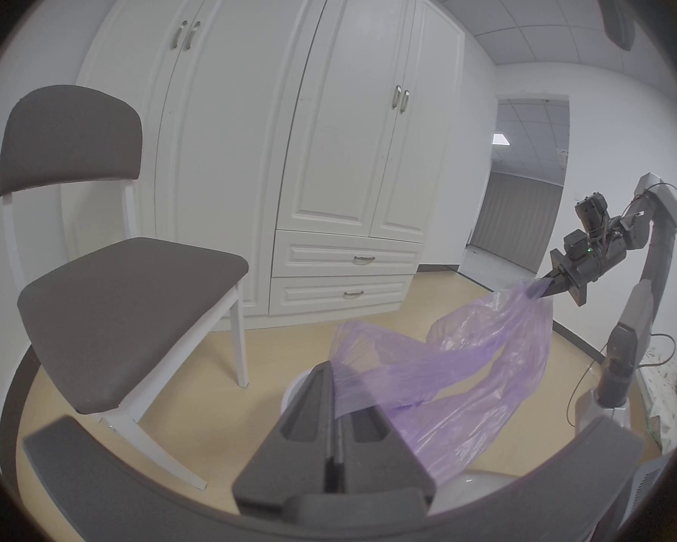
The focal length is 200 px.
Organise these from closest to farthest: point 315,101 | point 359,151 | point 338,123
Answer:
point 315,101
point 338,123
point 359,151

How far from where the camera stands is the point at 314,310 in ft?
2.912

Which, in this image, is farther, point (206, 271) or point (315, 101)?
point (315, 101)

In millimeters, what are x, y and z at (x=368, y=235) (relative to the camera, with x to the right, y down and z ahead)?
(130, -153, 835)

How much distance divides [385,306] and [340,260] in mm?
464

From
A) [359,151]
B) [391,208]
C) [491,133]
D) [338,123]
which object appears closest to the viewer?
[338,123]

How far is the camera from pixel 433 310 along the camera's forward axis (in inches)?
51.39

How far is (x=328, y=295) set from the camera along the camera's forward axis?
884 millimetres

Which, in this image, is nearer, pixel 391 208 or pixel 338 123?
pixel 338 123

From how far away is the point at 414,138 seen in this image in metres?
0.721

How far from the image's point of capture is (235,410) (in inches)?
18.00

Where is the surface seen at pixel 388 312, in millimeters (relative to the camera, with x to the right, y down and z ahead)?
(304, 254, 1162)

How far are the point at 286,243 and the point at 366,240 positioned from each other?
0.346m

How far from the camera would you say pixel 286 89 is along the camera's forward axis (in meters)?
0.450

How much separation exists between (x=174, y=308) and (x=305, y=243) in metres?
0.543

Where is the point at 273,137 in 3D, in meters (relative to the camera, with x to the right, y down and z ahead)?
(-0.199, -0.411, 0.510)

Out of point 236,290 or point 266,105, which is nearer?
point 236,290

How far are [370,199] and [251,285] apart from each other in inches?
22.80

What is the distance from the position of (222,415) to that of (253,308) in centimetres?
41.1

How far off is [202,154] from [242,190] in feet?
0.543

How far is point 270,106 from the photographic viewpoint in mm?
458

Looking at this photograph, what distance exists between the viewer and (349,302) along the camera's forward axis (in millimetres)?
964

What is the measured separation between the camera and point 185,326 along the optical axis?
200 mm
